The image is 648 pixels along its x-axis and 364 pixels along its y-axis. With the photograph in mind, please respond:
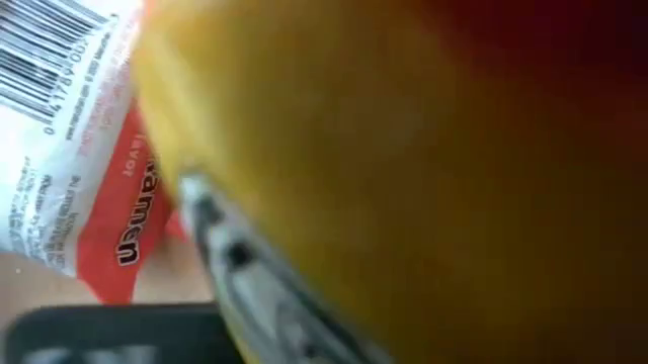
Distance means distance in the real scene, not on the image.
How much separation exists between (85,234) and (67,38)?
0.227 ft

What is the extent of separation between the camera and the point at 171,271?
122 millimetres

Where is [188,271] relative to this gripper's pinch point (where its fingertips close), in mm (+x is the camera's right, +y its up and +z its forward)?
(-61, -15, 14)

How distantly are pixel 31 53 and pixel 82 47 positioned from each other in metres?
0.018

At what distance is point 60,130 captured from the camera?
115 millimetres

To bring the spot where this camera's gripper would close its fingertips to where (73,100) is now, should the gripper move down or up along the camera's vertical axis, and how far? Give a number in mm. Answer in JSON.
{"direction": "up", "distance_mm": 48}

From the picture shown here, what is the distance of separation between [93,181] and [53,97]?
3.2 centimetres

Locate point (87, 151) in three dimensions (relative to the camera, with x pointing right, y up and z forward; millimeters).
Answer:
(-84, 11, 115)

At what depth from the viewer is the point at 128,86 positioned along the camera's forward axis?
114 mm

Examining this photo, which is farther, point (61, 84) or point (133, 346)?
point (61, 84)

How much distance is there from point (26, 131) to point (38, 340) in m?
0.113

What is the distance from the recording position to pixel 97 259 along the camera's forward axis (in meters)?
0.121

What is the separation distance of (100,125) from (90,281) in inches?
2.29

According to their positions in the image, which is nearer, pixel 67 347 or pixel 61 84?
pixel 67 347

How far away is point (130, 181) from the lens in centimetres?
11.9

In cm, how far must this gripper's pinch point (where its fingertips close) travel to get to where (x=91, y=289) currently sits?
10.2

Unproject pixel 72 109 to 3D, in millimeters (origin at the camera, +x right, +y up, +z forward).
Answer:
(-88, 26, 115)

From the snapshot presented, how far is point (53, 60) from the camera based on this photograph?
0.114 metres

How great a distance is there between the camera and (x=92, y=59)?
4.46 inches

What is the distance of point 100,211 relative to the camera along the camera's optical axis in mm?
119

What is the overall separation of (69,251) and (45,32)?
0.078 meters

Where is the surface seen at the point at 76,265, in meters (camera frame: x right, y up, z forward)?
(-0.091, -0.030, 0.120)

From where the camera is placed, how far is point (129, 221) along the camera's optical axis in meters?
0.119
